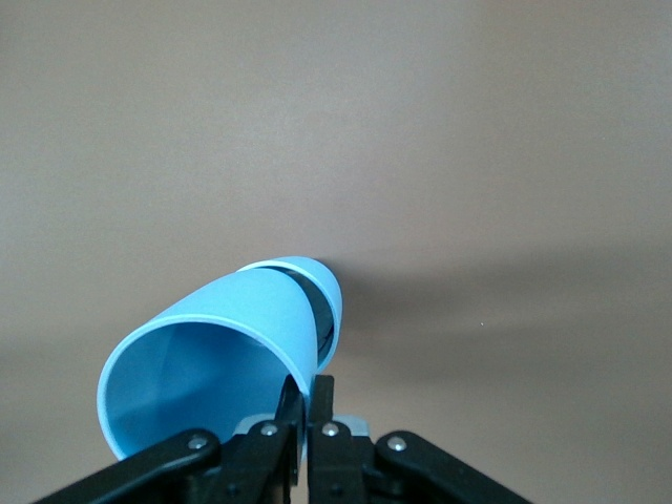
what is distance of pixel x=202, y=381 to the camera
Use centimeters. The depth is 20.6 cm.
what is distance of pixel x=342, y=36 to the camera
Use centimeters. The depth is 31.6 cm.
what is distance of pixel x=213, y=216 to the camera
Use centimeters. The depth is 34.4 cm.
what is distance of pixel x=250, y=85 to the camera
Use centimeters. The depth is 32.8 cm.
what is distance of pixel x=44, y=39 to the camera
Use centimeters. The depth is 33.9 cm.
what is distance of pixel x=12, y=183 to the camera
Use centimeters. The depth is 35.8 cm.
